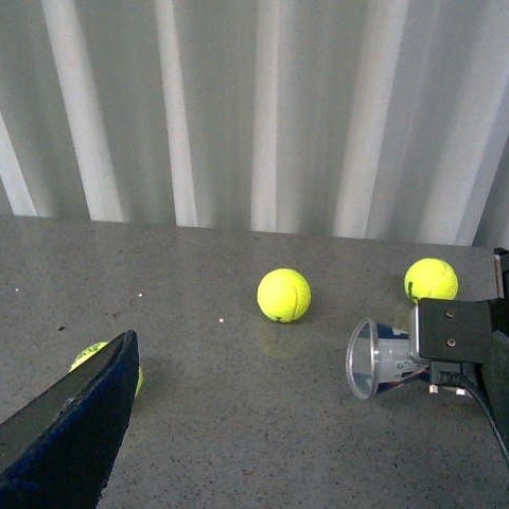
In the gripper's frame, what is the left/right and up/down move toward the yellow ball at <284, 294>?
right: 0.4in, down: 8.8in
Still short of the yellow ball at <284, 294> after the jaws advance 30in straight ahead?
no
